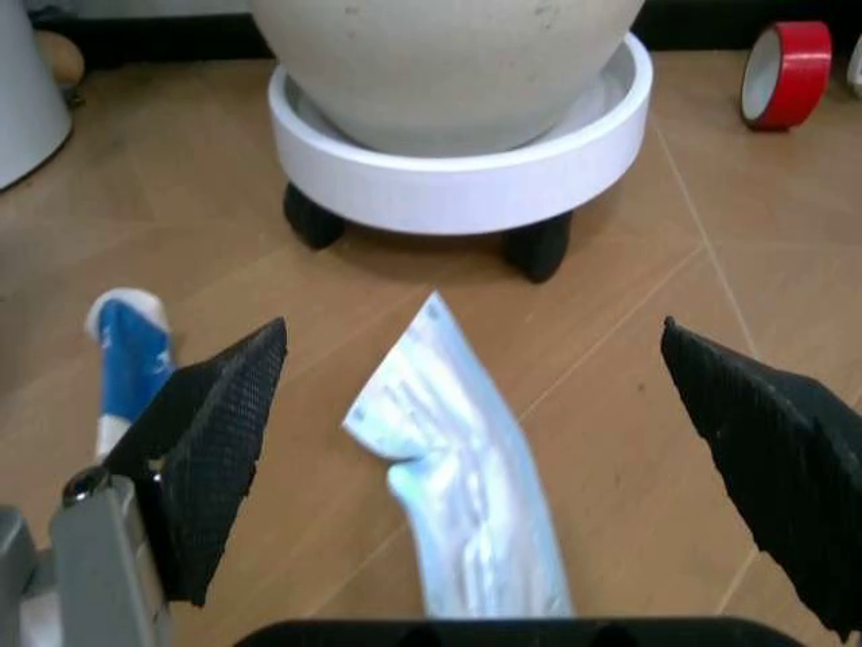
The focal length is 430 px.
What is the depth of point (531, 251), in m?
0.390
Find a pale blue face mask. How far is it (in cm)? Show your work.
Position in the image: (433, 414)
Endpoints: (399, 500), (526, 444)
Apparent size = √((526 − 399)² + (500 − 444)²) = 139 px
Real size ≈ 8.5 cm
Depth = focal length × real size ÷ apparent size = 430 × 8.5 ÷ 139 = 26.3 cm
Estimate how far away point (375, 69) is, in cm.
30.5
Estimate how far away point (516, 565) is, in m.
0.253
